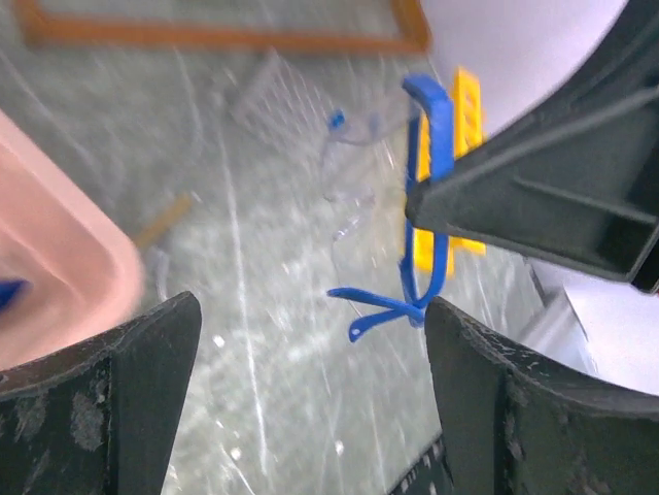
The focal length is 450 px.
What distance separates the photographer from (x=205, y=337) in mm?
380

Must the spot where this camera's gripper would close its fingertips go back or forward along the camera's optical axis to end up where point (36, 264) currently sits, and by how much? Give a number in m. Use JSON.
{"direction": "forward", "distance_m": 0.148}

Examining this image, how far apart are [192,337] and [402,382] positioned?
39.5cm

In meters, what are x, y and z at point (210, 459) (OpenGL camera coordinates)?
(-0.097, -0.173, -0.359)

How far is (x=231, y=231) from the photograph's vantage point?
16.40 inches

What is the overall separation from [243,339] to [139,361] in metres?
0.306

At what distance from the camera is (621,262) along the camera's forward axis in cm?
15.2

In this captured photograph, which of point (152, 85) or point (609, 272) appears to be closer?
point (609, 272)

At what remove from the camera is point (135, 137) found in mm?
386

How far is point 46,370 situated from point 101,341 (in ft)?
0.053

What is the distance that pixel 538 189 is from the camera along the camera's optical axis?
5.81 inches

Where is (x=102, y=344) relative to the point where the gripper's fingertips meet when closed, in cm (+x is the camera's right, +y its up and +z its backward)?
(-4.3, -0.3, 5.4)

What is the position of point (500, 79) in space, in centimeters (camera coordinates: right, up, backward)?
(25.6, 25.0, -66.1)

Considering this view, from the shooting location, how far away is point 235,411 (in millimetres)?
380

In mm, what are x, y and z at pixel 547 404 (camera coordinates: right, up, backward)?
(32, -23, -66)

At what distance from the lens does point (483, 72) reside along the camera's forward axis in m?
0.675

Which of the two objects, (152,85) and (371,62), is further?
(371,62)

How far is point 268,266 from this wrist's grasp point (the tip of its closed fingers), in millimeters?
287

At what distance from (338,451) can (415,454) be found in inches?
4.09

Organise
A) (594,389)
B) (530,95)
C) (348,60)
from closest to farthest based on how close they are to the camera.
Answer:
(594,389) → (348,60) → (530,95)

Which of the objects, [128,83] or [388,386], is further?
[388,386]

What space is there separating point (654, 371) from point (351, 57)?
656 millimetres

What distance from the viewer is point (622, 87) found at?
0.137 metres

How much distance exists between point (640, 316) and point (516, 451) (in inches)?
28.92

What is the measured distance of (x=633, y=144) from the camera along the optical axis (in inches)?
5.64

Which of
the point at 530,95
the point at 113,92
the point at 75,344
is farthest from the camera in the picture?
the point at 530,95

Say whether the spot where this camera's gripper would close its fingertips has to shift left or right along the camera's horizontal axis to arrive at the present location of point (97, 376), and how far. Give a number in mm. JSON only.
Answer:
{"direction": "left", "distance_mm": 37}
